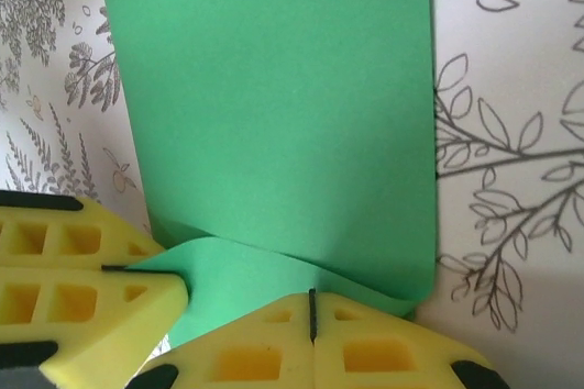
1. Vertical misalignment, gripper frame, to the paper located at [272, 73]: how much and which way? (in centimetres)
up 4.8 cm
2. Please report the left/right offset of the paper located at [272, 73] from the gripper. (in centimetres)
left 0.8 cm
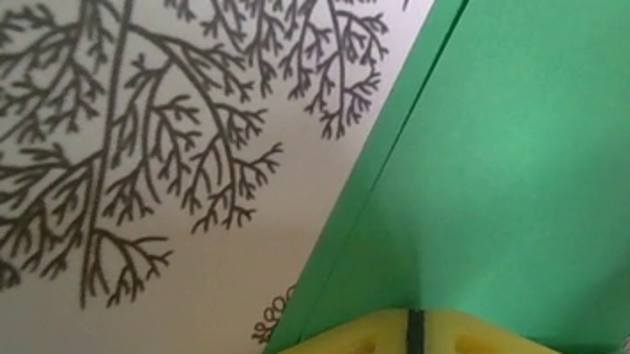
3. Vertical misalignment, gripper frame, to the paper located at [607, 71]: how much and which way? (in centimetres)
up 2.7 cm
4. Please report the left/right offset of the paper located at [607, 71] from the gripper. (in centimetres)
right 3.1 cm
